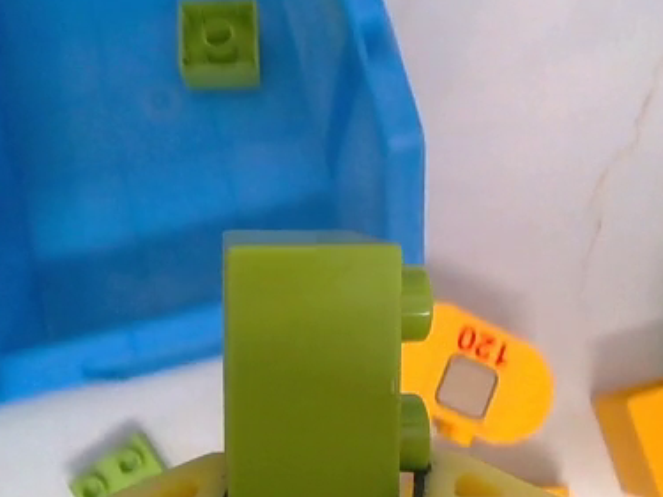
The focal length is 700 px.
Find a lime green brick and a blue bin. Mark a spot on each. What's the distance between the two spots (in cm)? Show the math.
Lime green brick: at (220, 53), depth ≈ 28.4 cm
Blue bin: at (0, 191), depth ≈ 25.8 cm
Gap across the image ≈ 9.7 cm
Depth gap = 28.4 - 25.8 = 2.6 cm
Straight-line distance = √(gap across the image² + depth gap²) = √(9.7² + 2.6²) = 10.0 cm
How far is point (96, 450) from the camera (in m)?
0.269
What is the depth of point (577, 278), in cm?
29.1
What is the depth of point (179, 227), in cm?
28.7
